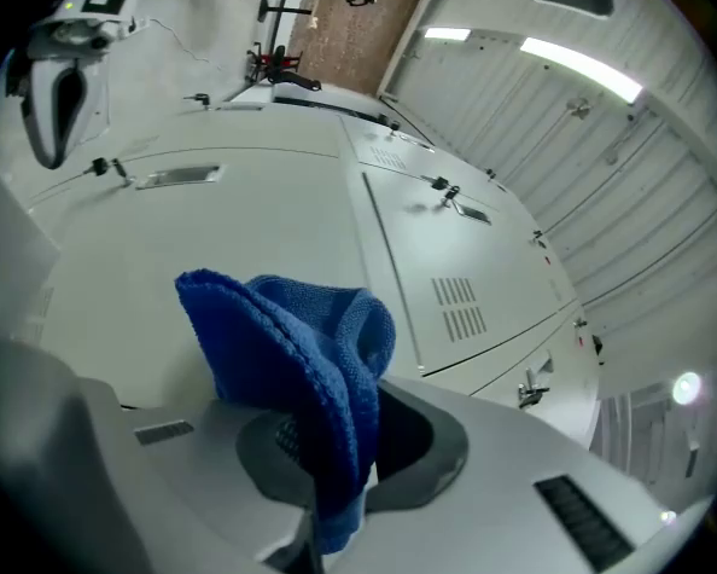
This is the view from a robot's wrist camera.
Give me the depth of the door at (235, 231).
Roughly 0.131 meters
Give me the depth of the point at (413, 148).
Roughly 0.379 meters
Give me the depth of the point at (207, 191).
Roughly 0.138 meters
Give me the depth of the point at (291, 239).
Roughly 0.145 meters
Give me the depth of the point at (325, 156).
Roughly 0.225 meters
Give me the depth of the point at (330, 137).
Roughly 0.265 meters
